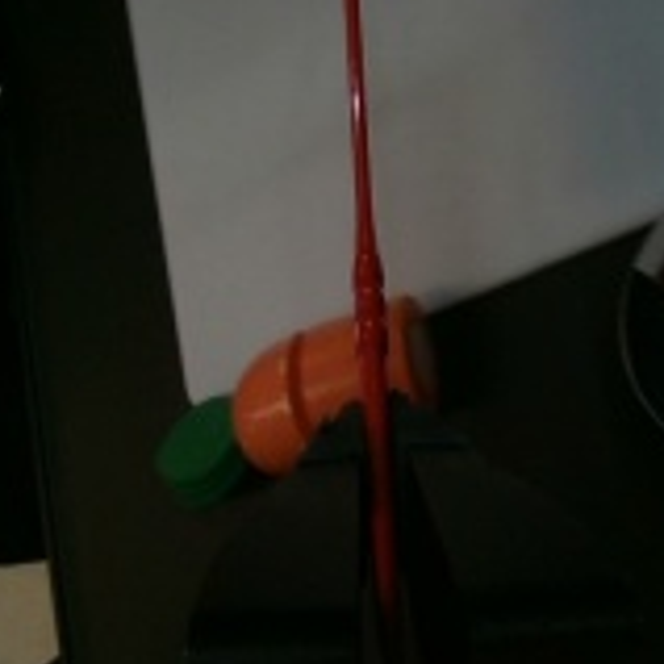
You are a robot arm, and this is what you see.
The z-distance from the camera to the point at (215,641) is 0.071 m.
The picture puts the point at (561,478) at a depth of 0.216 m.
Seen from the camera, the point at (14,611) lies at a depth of 1.092 m.
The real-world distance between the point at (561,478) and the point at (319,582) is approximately 0.159 m.
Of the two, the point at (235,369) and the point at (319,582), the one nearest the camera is the point at (319,582).
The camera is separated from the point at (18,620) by 1.087 m.
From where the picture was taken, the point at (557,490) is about 0.216 m away.
